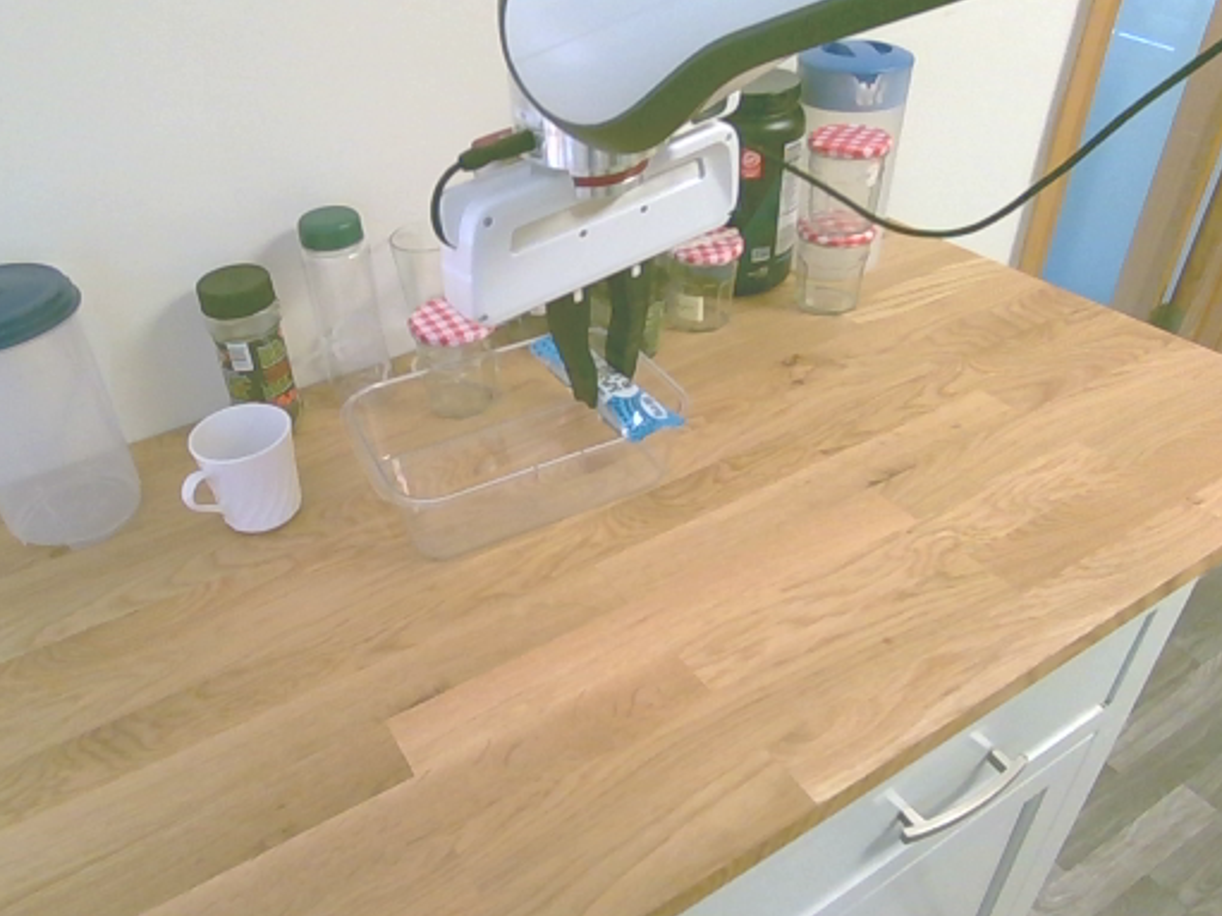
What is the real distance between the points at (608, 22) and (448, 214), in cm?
18.1
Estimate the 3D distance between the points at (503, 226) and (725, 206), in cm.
16.7
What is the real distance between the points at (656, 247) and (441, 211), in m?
0.15
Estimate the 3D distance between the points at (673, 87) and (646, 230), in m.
0.22
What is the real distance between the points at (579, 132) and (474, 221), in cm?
13.0
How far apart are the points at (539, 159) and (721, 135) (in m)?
0.12
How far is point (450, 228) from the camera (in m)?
0.51
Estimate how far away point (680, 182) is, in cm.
56.8
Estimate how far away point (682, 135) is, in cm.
52.4
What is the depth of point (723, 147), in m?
0.56
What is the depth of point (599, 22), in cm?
34.1
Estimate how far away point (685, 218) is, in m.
0.58
